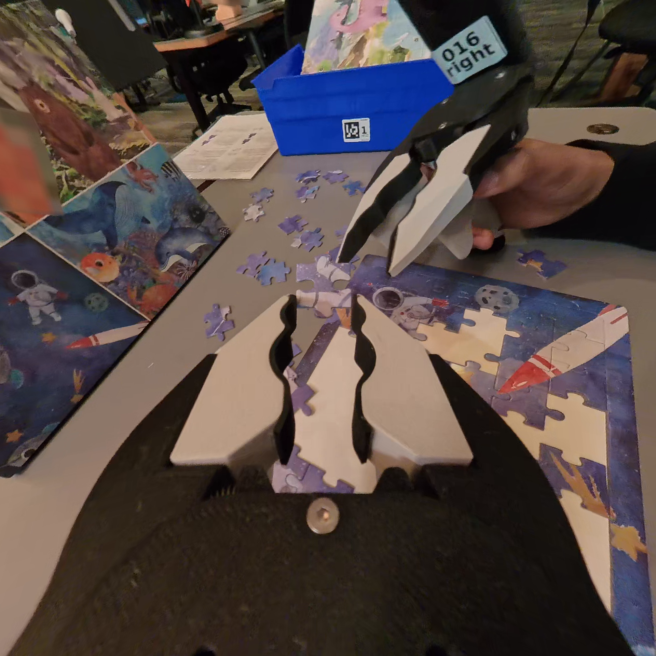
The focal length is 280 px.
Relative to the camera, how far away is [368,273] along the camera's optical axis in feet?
0.91

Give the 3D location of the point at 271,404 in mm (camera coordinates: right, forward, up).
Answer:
(-16, 76, -21)

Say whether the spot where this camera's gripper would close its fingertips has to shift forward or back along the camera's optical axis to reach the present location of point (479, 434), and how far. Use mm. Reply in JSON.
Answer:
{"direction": "back", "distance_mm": 84}

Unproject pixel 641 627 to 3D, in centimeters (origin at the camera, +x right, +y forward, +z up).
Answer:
(13.9, 12.2, -13.3)

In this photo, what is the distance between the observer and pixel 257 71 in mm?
1911

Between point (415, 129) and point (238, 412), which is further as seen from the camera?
point (415, 129)

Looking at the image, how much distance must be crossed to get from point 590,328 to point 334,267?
20.4 cm

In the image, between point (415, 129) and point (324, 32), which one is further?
point (324, 32)

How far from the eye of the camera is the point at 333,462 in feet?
0.59

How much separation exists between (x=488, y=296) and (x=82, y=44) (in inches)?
17.60

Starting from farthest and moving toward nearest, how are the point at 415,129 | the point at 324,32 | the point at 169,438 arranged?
the point at 324,32
the point at 415,129
the point at 169,438

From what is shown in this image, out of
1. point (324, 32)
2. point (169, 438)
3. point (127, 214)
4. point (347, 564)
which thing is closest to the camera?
point (347, 564)

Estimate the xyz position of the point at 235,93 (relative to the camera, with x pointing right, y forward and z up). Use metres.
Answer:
(-0.909, 2.697, 2.302)

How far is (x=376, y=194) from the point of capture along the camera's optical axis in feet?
0.66

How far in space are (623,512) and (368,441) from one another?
0.576 ft

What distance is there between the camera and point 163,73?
402.5 centimetres

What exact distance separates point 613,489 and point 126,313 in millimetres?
380

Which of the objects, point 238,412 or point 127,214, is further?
point 127,214

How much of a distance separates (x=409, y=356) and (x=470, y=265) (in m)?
0.21

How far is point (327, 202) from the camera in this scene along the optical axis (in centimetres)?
36.6

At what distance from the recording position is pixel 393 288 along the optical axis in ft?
0.85

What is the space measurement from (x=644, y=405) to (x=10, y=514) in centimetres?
42.7

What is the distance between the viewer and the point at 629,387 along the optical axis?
180 mm

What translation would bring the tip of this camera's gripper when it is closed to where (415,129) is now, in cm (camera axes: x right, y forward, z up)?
(6.8, 5.9, 13.8)

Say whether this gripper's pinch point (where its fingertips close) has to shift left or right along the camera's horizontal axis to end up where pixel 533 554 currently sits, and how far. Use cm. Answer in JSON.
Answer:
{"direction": "right", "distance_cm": 3.6}

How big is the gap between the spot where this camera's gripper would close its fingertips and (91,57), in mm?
359

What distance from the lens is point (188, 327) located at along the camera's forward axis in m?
0.27
